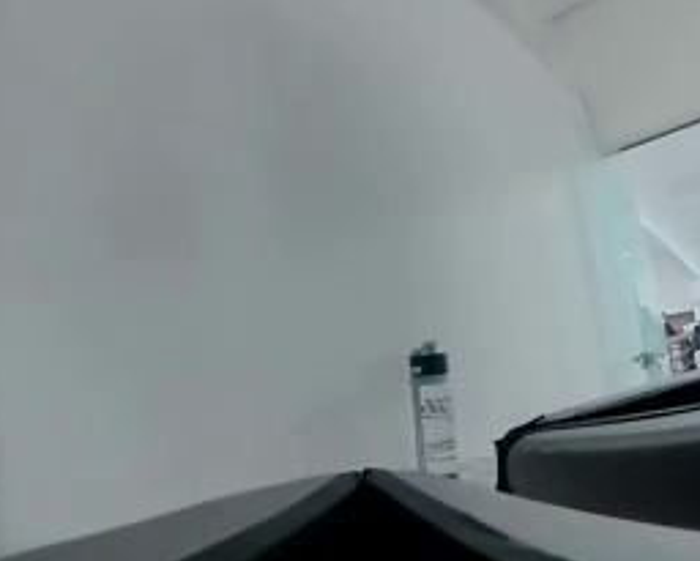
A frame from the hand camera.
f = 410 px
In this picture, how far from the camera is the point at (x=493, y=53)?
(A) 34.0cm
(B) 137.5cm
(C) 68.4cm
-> B
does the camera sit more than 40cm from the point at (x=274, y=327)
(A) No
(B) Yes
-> B
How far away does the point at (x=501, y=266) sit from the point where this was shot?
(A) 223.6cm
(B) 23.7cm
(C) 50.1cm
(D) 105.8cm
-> D
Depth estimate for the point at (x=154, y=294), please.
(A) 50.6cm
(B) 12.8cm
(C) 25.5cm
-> A
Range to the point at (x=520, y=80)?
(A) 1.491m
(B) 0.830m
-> A
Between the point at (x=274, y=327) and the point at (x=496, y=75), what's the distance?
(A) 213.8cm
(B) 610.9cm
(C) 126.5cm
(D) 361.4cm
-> C
